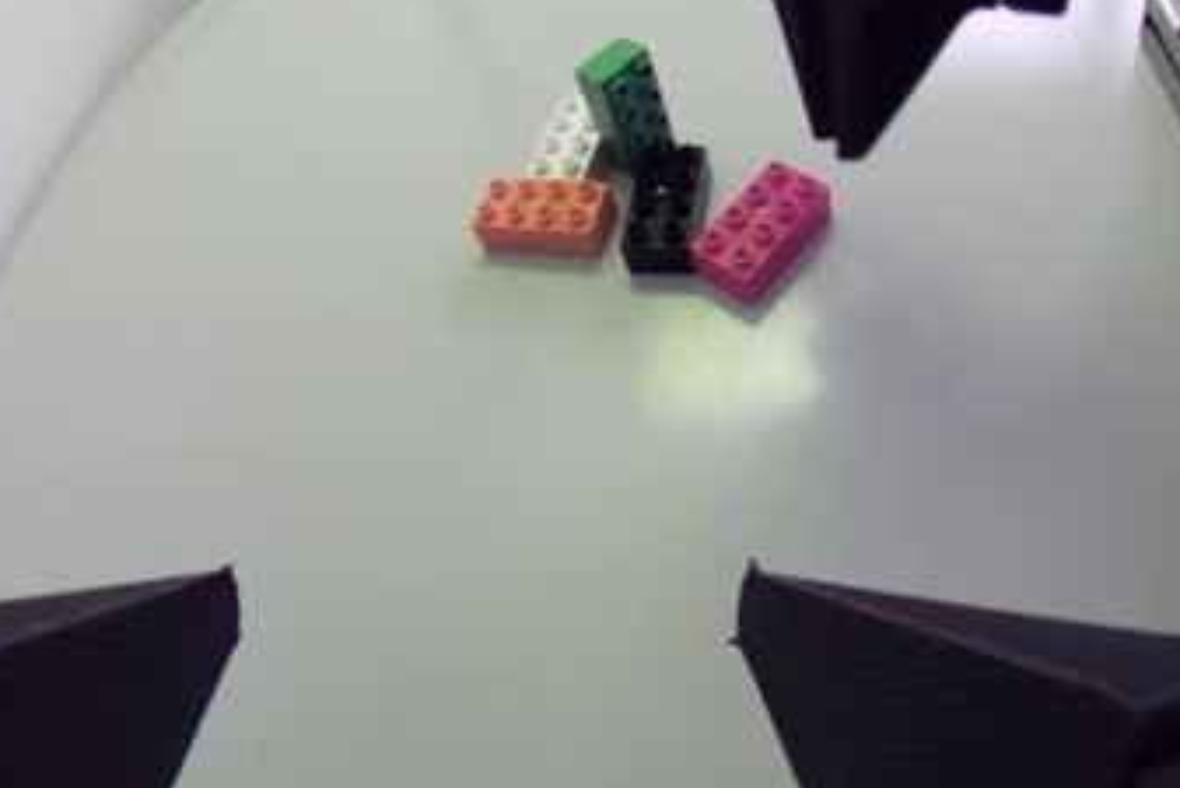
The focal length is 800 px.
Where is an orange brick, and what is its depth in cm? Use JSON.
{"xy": [537, 215], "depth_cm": 36.3}
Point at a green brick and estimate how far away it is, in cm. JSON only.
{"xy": [614, 78], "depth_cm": 33.5}
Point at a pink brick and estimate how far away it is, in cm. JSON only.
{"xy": [772, 218], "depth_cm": 31.7}
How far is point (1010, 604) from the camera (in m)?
0.220
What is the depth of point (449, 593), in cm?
30.7
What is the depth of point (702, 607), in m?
0.266
